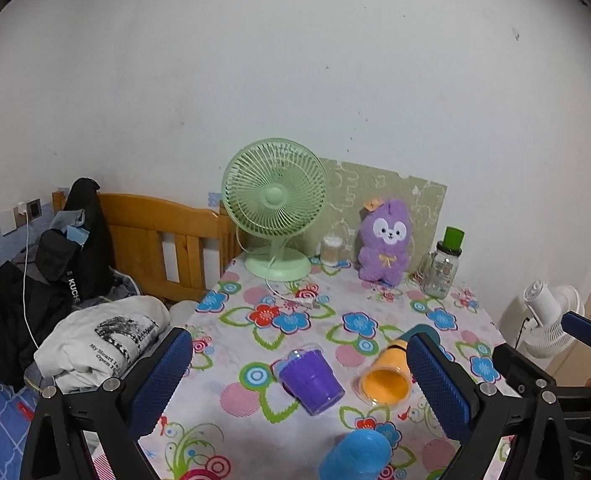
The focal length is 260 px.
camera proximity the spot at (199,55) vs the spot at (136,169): the spot at (199,55)
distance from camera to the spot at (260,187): 49.4 centimetres
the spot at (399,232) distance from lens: 62.9 centimetres
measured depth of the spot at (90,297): 65.7 centimetres
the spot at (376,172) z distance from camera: 66.1 centimetres
